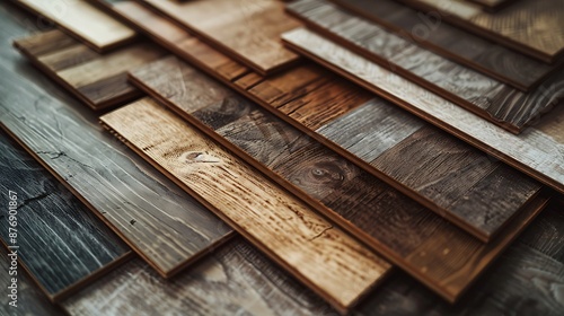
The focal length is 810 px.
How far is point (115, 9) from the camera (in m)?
1.084
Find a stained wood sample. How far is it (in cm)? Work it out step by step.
Location: (331, 183)
Opposite edges: (134, 71), (479, 271)
Size in pixels = √((479 − 134)² + (271 − 71)²) = 399 px
Real size ≈ 41.9 cm
Distance from the camera = focal length × real size / size in pixels = 810 × 41.9 / 399 = 85.1 cm
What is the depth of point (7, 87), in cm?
100.5
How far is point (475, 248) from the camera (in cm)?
79.9
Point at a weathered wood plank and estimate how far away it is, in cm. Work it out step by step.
Location: (88, 67)
Opposite edges: (14, 44), (140, 93)
Size in pixels = √((140 − 14)² + (93 − 44)²) = 135 px
Real size ≈ 17.0 cm
Distance from the camera = focal length × real size / size in pixels = 810 × 17.0 / 135 = 102.0 cm
